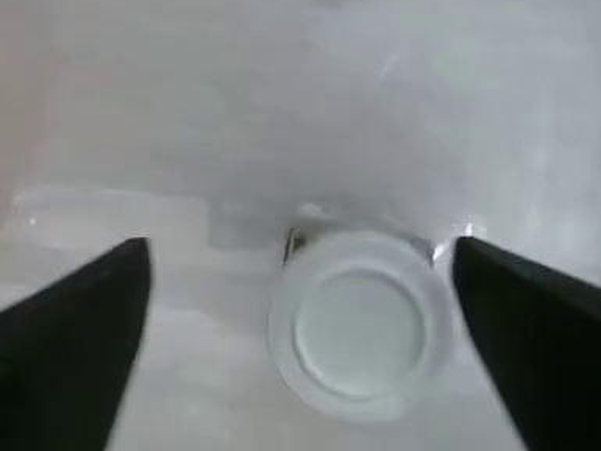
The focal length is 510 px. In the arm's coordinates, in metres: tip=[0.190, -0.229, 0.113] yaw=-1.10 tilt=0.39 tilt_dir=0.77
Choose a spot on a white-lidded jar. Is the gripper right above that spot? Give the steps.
White-lidded jar: at (358, 334)
Spot straight below the gripper: (303, 247)
Error right in the image ≈ 0.015 m
Error up in the image ≈ -0.022 m
Image right, in the arm's axes = (cos(yaw), sin(yaw)) = (cos(-1.10), sin(-1.10)) = (0.454, -0.891)
Image up, in the arm's axes = (-sin(yaw), cos(yaw)) = (0.891, 0.454)
Move = error right × image right + error up × image up = 0.015 × (0.454, -0.891) + (-0.022) × (0.891, 0.454) = (-0.013, -0.023) m
New position = tip + move = (0.190, -0.229) + (-0.013, -0.023) = (0.177, -0.252) m
Length of the move = √((-0.013)² + (-0.023)²) = 0.026 m
Lined up (within 0.02 m)? 0.026 ≥ 0.02, so no
